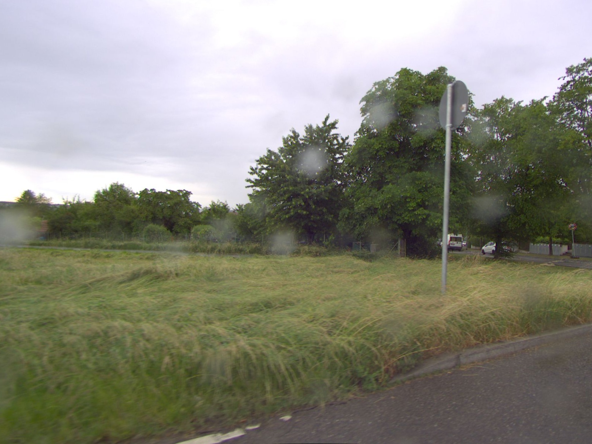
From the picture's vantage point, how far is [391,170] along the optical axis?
1966 centimetres

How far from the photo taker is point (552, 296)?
212 inches

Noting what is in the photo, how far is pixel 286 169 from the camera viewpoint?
22.6 m

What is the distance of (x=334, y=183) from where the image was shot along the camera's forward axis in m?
25.5

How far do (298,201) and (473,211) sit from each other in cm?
1325

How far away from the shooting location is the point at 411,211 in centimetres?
1867

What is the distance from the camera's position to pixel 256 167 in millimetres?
25557

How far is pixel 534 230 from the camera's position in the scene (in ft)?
68.3

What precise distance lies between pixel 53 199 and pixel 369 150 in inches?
2156

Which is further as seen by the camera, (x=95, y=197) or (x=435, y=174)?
(x=95, y=197)

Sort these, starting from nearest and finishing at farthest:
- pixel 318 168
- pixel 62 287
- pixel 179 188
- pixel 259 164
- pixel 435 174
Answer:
pixel 62 287 → pixel 435 174 → pixel 318 168 → pixel 259 164 → pixel 179 188

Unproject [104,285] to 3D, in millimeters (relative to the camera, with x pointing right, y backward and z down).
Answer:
(-4059, -8033, 1306)

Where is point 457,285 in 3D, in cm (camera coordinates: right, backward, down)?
(244, -533, 92)

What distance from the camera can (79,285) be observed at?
8.14 m

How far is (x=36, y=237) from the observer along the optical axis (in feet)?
133

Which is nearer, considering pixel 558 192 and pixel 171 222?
pixel 558 192

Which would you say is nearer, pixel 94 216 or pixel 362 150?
pixel 362 150

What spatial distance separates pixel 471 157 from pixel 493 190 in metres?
4.40

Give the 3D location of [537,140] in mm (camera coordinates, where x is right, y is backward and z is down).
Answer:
(10934, -15828, -3525)

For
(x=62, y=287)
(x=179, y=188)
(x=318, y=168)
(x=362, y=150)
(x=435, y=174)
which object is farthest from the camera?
(x=179, y=188)

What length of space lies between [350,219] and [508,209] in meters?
11.0

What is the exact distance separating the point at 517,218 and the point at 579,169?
6.24m

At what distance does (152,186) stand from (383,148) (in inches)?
1395
